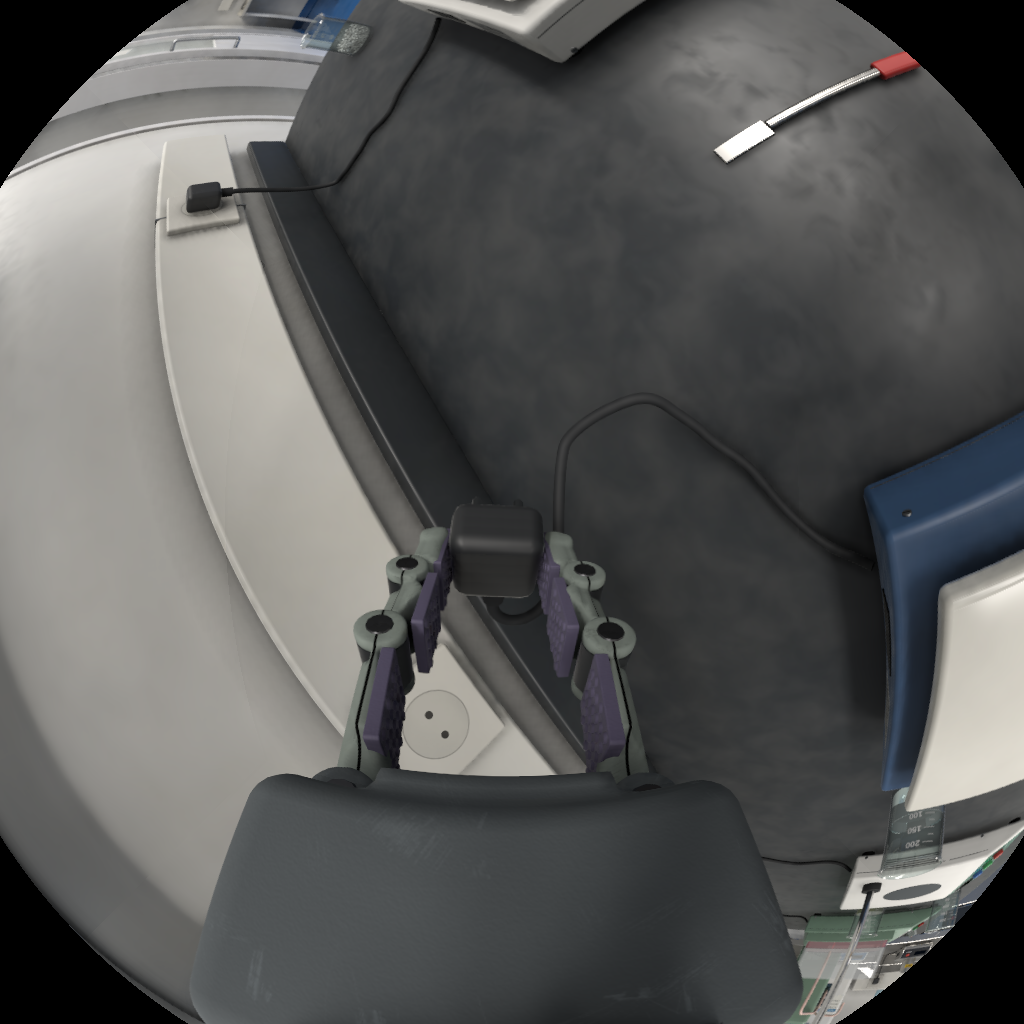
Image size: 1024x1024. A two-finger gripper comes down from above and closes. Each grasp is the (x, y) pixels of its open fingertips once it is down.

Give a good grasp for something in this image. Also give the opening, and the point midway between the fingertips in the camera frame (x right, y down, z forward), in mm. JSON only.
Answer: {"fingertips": [[721, 469], [735, 421]], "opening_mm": 31, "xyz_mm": [126, -38, 184]}

